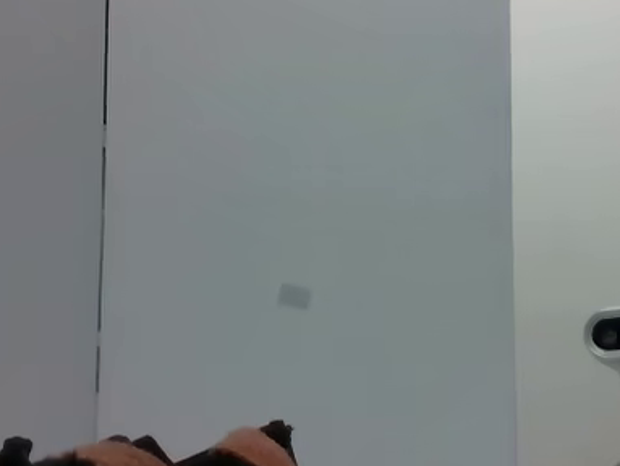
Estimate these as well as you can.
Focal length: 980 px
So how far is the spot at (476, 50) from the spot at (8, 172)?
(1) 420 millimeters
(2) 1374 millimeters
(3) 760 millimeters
(1)
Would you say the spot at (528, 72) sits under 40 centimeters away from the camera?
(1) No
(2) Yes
(1)
